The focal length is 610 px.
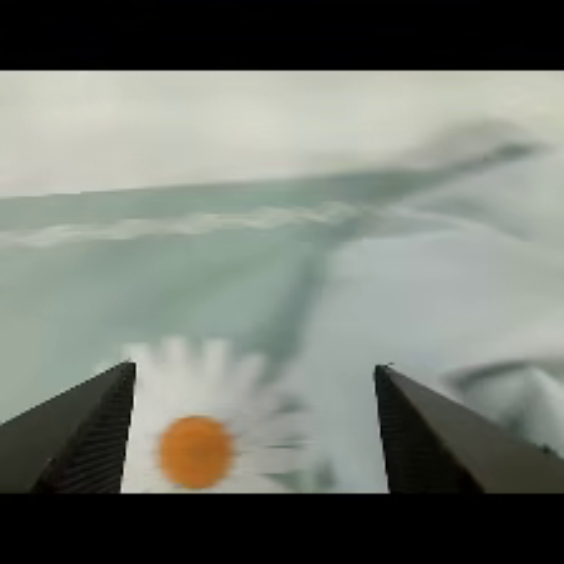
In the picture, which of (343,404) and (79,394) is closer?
(79,394)

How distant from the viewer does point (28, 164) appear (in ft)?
0.905

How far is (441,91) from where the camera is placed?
32.1 centimetres

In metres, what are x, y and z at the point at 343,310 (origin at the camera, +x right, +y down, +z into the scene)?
(0.042, 0.010, 0.316)

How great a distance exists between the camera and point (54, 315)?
0.282 m

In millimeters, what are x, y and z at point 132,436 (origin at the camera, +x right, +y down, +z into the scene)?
(-63, 70, 293)

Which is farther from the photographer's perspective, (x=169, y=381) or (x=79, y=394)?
(x=169, y=381)

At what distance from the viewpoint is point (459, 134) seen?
0.325m

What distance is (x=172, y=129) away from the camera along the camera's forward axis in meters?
0.290

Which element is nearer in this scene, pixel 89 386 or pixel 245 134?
pixel 89 386

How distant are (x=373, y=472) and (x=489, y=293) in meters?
0.117

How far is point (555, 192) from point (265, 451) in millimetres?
216

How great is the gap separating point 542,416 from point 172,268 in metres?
0.229

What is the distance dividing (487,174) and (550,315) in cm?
8.9

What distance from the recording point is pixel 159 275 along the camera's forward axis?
29.2cm

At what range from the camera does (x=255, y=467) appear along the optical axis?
31.0cm

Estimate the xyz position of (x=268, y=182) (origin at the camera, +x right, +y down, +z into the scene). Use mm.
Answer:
(3, -55, 302)

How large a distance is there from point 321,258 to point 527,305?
0.414 ft

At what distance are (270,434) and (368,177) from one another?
142mm

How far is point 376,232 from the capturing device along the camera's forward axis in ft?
1.041

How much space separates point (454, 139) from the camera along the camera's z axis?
0.325m
